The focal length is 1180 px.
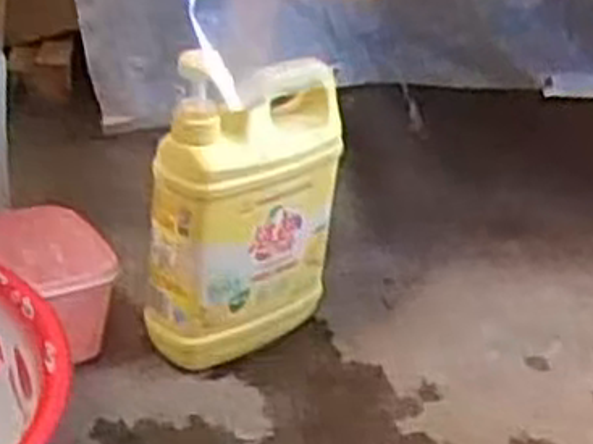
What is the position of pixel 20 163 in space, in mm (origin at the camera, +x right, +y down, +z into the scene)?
(-297, -62, 1259)

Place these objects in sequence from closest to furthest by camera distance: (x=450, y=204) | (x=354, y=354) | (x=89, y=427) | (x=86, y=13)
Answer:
(x=86, y=13)
(x=89, y=427)
(x=354, y=354)
(x=450, y=204)

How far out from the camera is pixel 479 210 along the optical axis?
3.803 ft

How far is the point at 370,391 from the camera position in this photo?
0.89 m

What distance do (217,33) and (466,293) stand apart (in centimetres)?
34.6

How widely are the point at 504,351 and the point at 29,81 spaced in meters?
0.64

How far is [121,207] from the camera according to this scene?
3.919 feet

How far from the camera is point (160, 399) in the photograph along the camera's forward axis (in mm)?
858

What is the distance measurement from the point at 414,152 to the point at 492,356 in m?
0.32

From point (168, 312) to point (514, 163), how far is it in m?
0.48

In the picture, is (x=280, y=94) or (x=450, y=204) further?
(x=450, y=204)

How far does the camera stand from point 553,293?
1.02 m

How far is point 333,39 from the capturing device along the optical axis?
34.65 inches

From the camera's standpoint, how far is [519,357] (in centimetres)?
94.3

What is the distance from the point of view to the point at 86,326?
86.2 cm

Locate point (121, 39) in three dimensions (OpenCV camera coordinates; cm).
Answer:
(-11.2, -11.7, 75.3)

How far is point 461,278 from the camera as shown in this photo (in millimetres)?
1032

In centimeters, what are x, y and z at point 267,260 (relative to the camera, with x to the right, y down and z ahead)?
(-2.2, 2.9, 87.7)

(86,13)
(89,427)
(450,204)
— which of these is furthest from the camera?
(450,204)

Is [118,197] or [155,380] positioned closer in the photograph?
[155,380]

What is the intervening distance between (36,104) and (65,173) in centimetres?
7.9

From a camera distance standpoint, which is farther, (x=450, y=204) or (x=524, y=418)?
(x=450, y=204)

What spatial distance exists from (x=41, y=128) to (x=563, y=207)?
0.54 m
